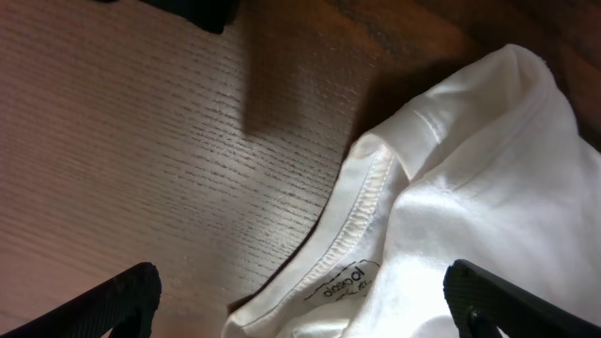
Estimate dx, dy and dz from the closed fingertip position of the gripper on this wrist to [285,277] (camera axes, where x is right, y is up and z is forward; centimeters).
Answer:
(-1.0, -2.9, 8.3)

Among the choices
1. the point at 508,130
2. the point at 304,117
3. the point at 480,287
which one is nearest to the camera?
the point at 480,287

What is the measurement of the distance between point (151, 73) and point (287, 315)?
156 mm

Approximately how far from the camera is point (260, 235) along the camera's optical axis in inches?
6.52

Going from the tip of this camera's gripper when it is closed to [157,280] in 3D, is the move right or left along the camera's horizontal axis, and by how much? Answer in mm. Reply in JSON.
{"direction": "left", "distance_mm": 45}

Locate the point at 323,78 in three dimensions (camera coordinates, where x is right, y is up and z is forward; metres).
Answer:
(0.008, 0.038, 0.126)

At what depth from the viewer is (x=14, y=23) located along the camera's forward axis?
12.4cm

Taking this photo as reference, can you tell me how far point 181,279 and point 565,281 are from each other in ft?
0.652

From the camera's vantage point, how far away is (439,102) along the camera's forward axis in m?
0.115

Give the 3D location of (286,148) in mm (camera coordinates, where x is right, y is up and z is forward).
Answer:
(-7, 10, 141)

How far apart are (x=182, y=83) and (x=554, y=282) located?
187 mm

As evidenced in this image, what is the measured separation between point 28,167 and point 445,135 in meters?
0.200

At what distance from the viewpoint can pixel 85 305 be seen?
0.212 ft

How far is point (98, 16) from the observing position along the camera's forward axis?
0.120 m

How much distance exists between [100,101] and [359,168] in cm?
12.1

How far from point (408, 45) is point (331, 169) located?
0.201 ft

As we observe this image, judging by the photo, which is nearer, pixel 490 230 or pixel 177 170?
pixel 490 230

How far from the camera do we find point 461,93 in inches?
4.48

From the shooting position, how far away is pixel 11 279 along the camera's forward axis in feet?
0.641

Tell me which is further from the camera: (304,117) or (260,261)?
(260,261)

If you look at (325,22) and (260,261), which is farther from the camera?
(260,261)

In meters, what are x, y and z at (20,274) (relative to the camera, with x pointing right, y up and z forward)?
(-0.181, -0.067, 0.193)

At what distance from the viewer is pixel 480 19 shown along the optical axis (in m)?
0.112

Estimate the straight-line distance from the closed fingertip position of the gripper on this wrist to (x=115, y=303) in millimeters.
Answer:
50

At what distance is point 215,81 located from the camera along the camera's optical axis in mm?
129

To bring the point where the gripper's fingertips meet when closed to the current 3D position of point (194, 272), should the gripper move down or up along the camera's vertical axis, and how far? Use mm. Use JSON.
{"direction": "down", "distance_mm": 28}

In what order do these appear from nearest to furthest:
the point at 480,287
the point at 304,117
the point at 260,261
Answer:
the point at 480,287 → the point at 304,117 → the point at 260,261
